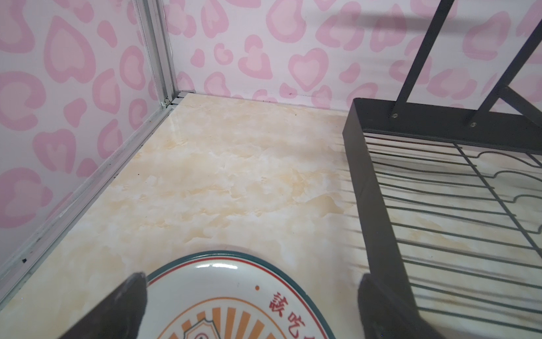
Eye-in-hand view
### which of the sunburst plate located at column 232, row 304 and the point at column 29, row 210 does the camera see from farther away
point at column 29, row 210

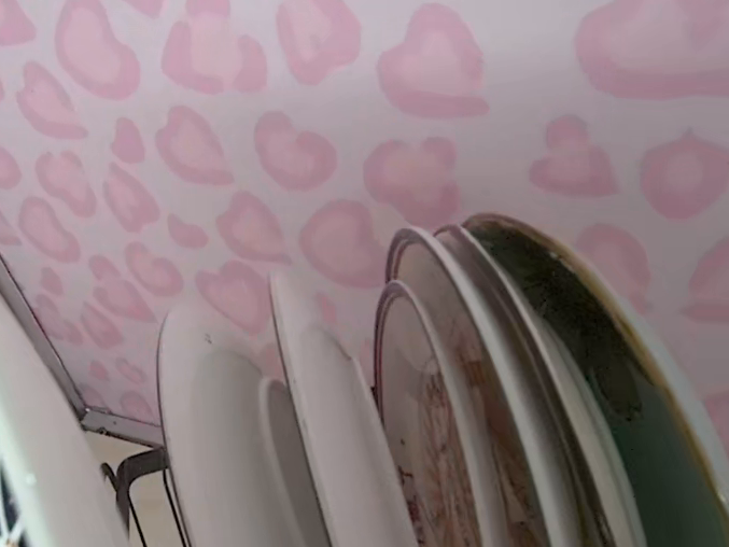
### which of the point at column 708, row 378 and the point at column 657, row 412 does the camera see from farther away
point at column 708, row 378

